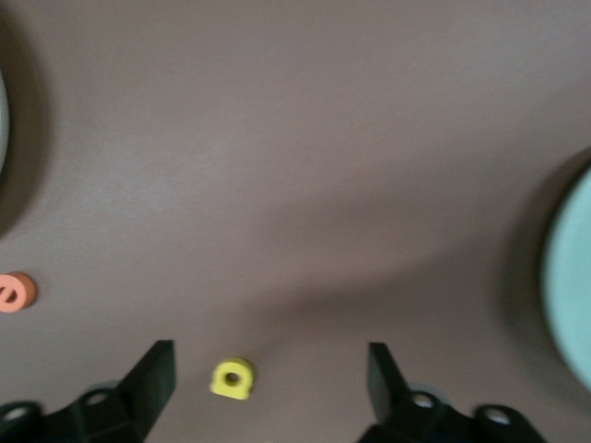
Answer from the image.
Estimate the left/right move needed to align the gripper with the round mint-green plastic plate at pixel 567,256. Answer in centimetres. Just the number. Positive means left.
-18.2
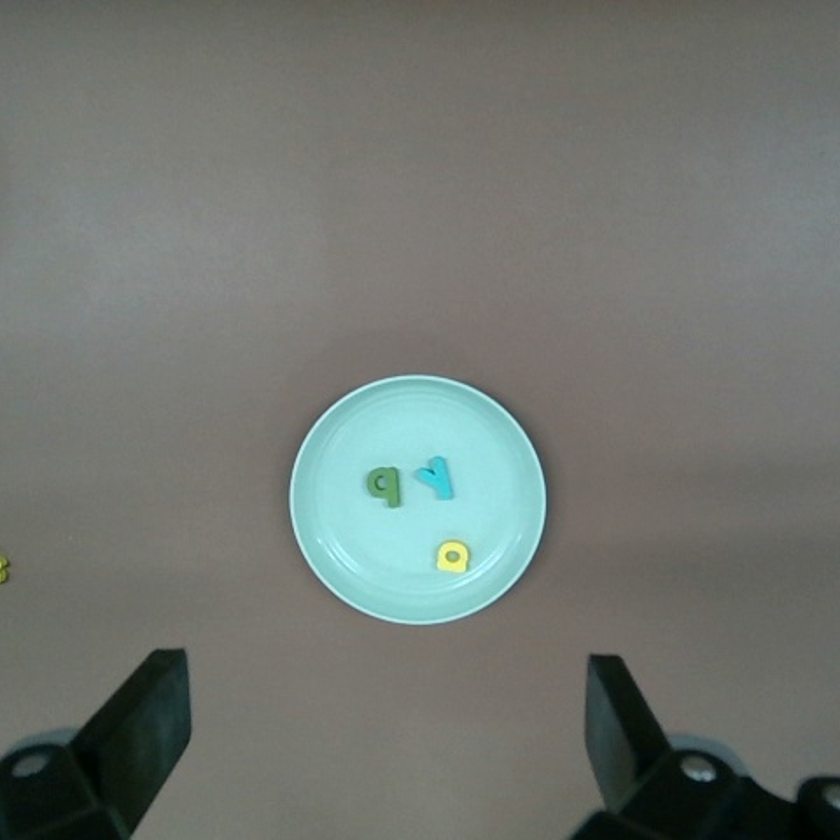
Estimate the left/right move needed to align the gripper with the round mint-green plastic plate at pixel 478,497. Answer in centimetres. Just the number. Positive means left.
-4.6
